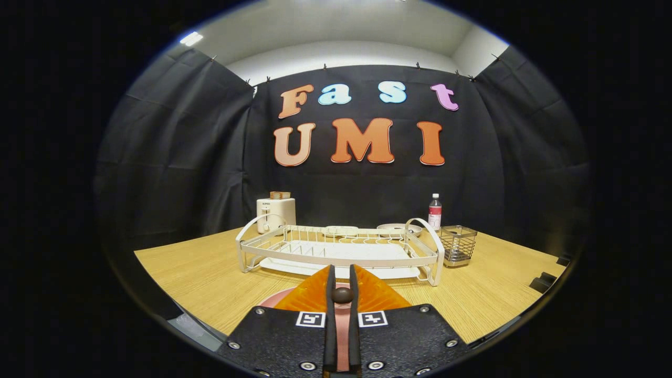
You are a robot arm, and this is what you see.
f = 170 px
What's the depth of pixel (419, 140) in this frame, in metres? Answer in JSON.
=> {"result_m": 0.857}
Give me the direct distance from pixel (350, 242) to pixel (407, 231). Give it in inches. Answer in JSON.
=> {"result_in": 7.9}
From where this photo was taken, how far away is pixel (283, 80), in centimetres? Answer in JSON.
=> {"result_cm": 100.4}
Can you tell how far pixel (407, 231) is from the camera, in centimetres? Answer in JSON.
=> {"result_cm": 45.2}
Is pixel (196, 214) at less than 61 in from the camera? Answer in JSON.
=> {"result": true}
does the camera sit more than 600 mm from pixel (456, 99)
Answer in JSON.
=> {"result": true}
